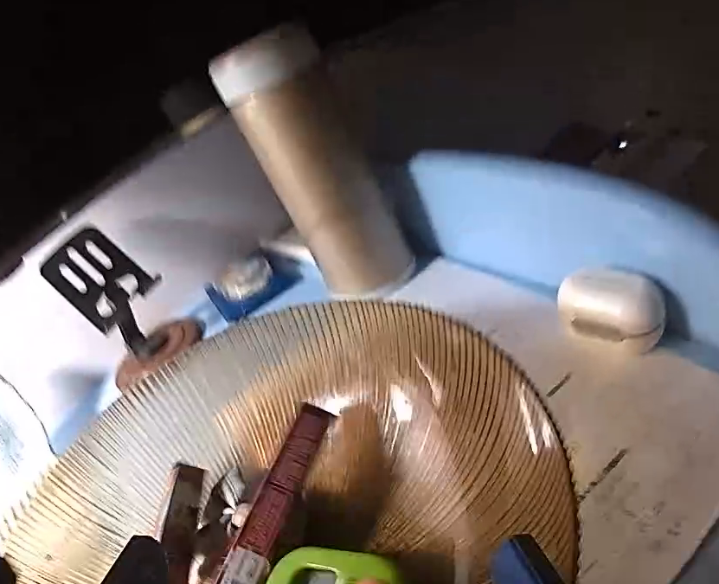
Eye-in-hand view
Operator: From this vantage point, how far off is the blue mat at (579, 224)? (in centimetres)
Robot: Roughly 27.6 cm from the viewpoint.
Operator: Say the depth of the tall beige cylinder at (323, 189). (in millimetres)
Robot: It's roughly 344 mm from the lens.
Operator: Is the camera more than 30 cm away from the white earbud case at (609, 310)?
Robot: No
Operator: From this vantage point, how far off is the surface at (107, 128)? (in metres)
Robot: It's 0.329 m away.
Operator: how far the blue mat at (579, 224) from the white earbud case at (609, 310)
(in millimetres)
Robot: About 54 mm apart.
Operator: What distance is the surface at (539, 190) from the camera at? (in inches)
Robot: Looks like 11.3 in.
